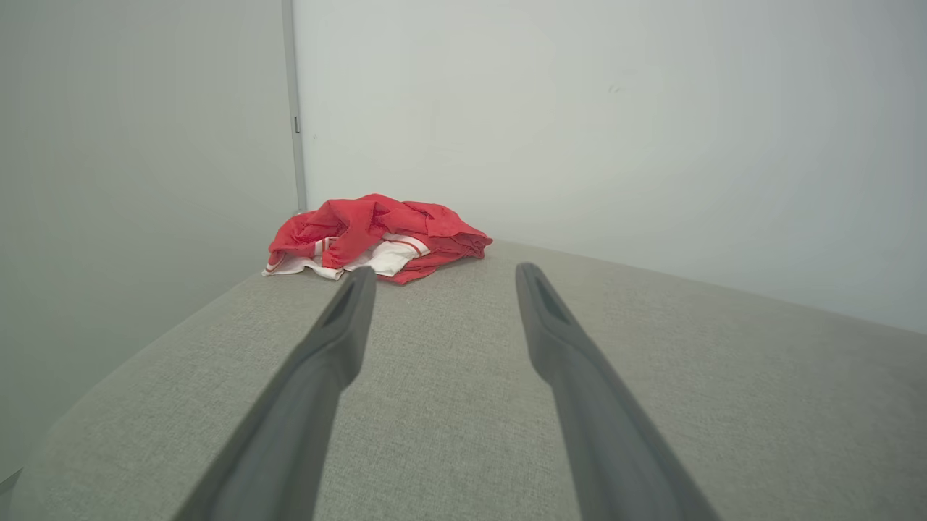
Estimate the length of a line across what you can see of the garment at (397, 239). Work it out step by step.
Physical size: about 27.2 cm
Edge pixels: (278, 231), (487, 246)
Apparent size = sqrt((487 - 278)^2 + (246 - 231)^2) = 210 px
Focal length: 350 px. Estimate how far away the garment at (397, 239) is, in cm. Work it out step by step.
Distance from the camera = focal length * physical size / apparent size = 350 * 27.2 / 210 = 45.3 cm
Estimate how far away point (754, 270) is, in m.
0.661
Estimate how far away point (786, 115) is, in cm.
55.7
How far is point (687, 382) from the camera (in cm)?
30.3
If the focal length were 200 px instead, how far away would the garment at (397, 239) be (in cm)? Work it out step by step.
Distance from the camera = focal length * physical size / apparent size = 200 * 27.2 / 210 = 25.9 cm
